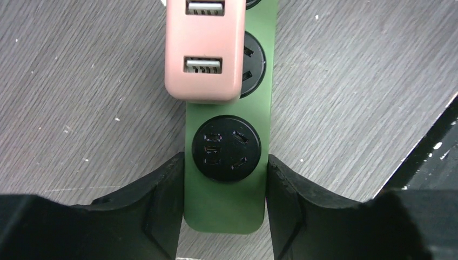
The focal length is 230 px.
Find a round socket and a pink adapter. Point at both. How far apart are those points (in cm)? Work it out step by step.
Round socket: at (226, 143), depth ≈ 12.1 cm
Pink adapter: at (206, 21), depth ≈ 7.5 cm
Gap across the image ≈ 4.2 cm
Depth gap = 12.1 − 7.5 = 4.6 cm
Straight-line distance = √(gap across the image² + depth gap²) = √(4.2² + 4.6²) = 6.2 cm
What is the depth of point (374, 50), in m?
0.15
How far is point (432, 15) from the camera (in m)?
0.15
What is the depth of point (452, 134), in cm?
15.7
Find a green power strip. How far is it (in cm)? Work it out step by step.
Pixel: (224, 206)
Edges: (186, 112), (270, 117)
Span in pixels = √((270 − 186)² + (117 − 112)²) = 84 px
Real span ≈ 4.4 cm
Depth = focal length × real span / span in pixels = 230 × 4.4 / 84 = 12.0 cm
